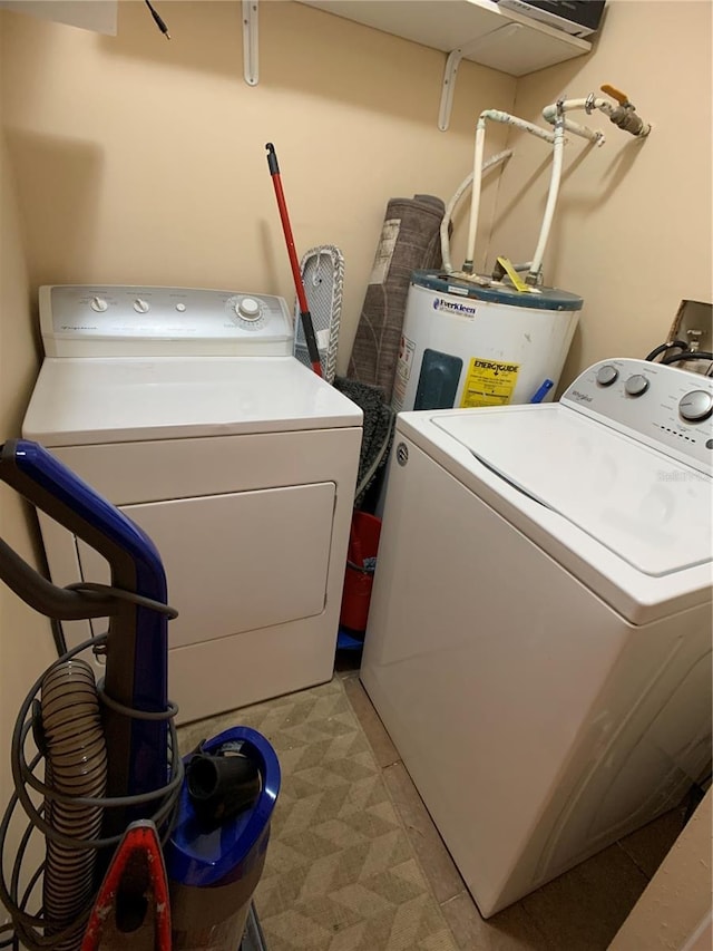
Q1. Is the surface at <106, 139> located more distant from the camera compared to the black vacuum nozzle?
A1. Yes

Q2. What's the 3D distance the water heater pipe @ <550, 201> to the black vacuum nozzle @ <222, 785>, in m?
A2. 1.51

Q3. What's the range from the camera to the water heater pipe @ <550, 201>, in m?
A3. 1.54

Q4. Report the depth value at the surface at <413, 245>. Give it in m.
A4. 1.69

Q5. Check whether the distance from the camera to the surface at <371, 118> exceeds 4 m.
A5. No

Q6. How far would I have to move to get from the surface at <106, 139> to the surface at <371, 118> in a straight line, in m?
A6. 0.71

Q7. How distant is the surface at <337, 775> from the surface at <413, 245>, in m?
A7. 1.42

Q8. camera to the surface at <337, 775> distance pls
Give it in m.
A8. 1.45

